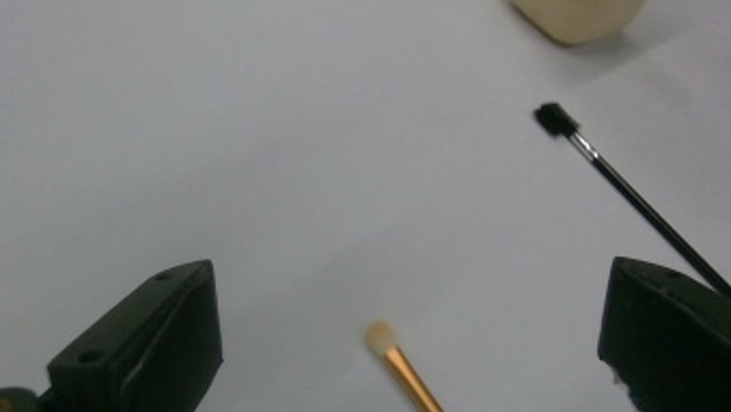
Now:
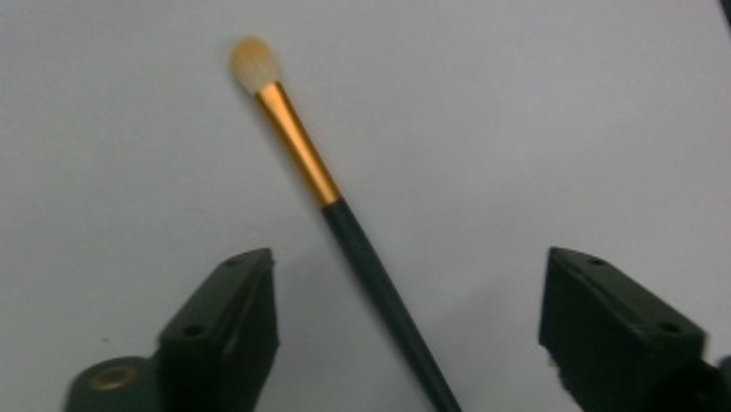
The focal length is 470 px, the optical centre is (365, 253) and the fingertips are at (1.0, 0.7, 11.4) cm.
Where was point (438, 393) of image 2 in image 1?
out of view
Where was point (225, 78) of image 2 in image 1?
[363, 348]
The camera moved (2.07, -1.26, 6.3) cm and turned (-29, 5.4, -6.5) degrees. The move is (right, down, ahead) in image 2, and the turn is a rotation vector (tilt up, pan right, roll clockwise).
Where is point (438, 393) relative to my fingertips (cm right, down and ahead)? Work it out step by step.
Same point in image 1: out of view, so can't triangulate
Depth ≈ 14.2 cm
Right of the camera = (x − centre x) × depth ÷ focal length = (438 − 365) × 14.2 ÷ 470 = 2.2 cm
Down from the camera = (y − centre y) × depth ÷ focal length = (393 − 253) × 14.2 ÷ 470 = 4.2 cm
Offset = (right, down, depth) − fingertips = (2.2, 4.2, 14.2) − (1.0, 0.7, 11.4) = (1.2, 3.5, 2.8) cm
Between the fingers? no
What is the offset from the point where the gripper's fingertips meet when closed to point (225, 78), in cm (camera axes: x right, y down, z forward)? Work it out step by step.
Same point in image 1: (363, 348)
Lens distortion: small
Corrected for the turn = (363, 348) rotated by (29, -5.4, 6.5) degrees = (320, 101)
Shift in x = 320 − 225 = 95 px
Pixels from centre = 320 − 365 = -45 px
Depth = (focal length × move right − pixels from centre × move ahead) ÷ shift = (470 × 2.07 − (-45) × 6.3) ÷ 95 = (972.9 − (-283.5)) ÷ 95 = 1256.4 ÷ 95 = 13.2 cm
Right of the camera = (x − centre x) × depth ÷ focal length = (225 − 365) × 13.2 ÷ 470 = -3.9 cm
Down from the camera = (y − centre y) × depth ÷ focal length = (78 − 253) × 13.2 ÷ 470 = -4.9 cm
Offset = (right, down, depth) − fingertips = (-3.9, -4.9, 13.2) − (1.0, 0.7, 11.4) = (-4.9, -5.6, 1.8) cm
Between the fingers? no
